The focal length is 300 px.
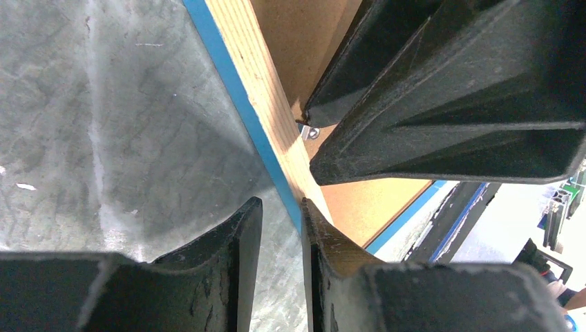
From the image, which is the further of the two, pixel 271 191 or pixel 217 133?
pixel 271 191

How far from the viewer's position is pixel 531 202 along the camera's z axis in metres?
0.55

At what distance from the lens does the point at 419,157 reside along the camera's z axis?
97mm

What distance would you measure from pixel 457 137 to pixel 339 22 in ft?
0.25

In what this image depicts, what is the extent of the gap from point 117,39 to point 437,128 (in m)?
0.10

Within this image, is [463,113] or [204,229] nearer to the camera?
[463,113]

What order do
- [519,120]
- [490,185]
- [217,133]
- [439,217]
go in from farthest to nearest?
1. [490,185]
2. [439,217]
3. [217,133]
4. [519,120]

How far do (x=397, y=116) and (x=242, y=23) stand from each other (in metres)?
0.06

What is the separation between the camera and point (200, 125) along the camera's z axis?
0.407 feet

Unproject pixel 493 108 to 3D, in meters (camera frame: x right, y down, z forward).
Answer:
(0.054, -0.016, 0.079)

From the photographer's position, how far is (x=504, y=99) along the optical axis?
7.9cm

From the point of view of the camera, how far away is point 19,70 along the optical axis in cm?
8.6

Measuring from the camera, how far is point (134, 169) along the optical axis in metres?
0.12

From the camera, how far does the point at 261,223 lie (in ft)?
0.50

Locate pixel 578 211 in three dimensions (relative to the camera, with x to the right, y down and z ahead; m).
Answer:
(0.739, 0.114, 0.763)

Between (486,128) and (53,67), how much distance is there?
127 mm

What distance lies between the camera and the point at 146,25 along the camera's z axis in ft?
0.33

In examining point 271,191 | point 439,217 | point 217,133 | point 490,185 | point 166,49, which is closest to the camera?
point 166,49

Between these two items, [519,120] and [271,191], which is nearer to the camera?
[519,120]

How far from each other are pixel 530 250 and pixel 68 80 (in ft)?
4.18

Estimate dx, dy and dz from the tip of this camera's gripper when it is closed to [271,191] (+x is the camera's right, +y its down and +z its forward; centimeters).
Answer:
(-0.5, -0.5, 1.2)

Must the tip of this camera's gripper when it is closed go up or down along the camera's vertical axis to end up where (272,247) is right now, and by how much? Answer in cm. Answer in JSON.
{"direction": "down", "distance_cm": 3.0}

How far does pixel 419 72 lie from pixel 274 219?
12.0 cm

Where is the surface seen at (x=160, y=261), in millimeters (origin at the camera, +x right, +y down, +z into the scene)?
(-32, 23, 73)

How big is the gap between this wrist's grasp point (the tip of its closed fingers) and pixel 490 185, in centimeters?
32.7

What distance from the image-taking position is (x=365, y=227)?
0.21 metres

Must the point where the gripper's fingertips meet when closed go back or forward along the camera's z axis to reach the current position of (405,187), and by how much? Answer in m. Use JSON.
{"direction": "forward", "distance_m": 0.078}
